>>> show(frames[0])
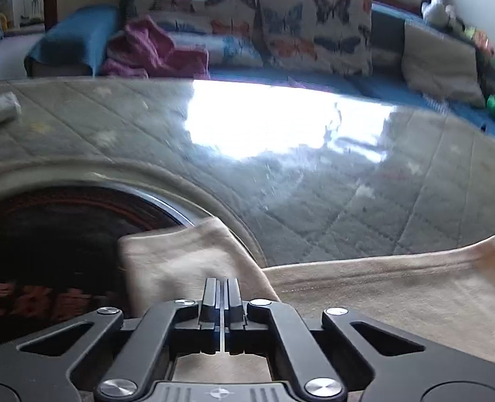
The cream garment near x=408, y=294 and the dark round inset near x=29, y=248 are 26.6 cm apart.
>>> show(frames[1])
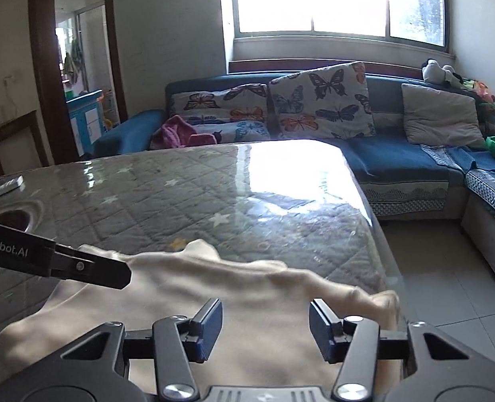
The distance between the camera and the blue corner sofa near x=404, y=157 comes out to 137.9 cm.
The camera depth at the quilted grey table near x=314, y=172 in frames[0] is 32.6 cm.
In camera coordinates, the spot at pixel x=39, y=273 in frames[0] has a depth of 19.6 cm.
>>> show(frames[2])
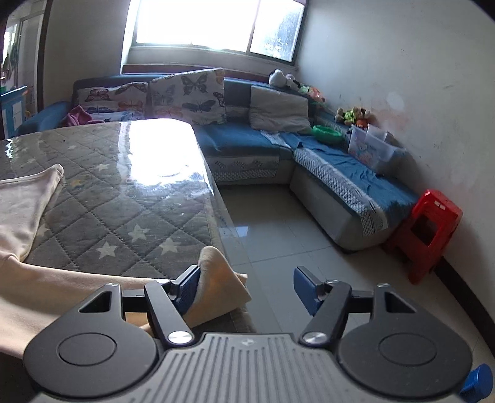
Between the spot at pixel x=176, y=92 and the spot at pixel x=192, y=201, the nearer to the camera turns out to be the spot at pixel x=192, y=201.
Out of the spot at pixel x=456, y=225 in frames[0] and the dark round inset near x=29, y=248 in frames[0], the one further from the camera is the spot at pixel x=456, y=225 in frames[0].
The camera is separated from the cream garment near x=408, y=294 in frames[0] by 22.2 cm.
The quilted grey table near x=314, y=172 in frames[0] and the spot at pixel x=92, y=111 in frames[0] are 24.6 cm apart.
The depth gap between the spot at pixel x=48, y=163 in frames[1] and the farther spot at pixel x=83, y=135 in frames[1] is 74.4 cm.
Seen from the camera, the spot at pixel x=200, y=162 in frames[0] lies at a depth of 31.1 cm.
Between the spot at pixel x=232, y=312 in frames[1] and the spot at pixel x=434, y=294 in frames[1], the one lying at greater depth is the spot at pixel x=434, y=294 in frames[1].
